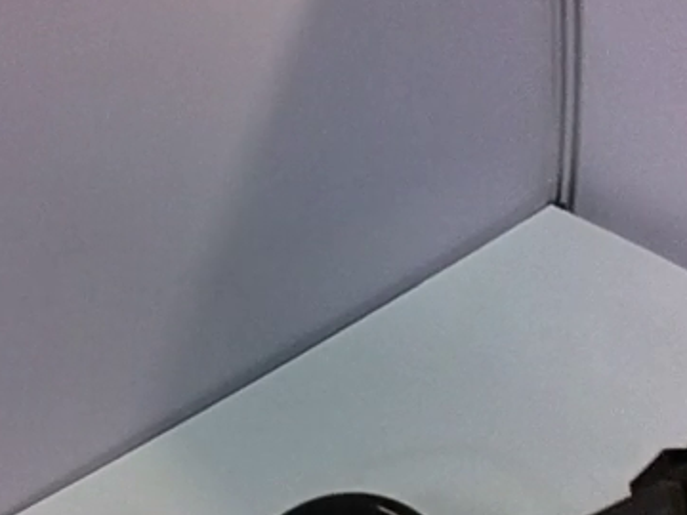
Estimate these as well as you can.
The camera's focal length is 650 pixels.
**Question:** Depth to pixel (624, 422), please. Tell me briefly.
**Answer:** The camera is separated from pixel (624, 422) by 59.8cm.

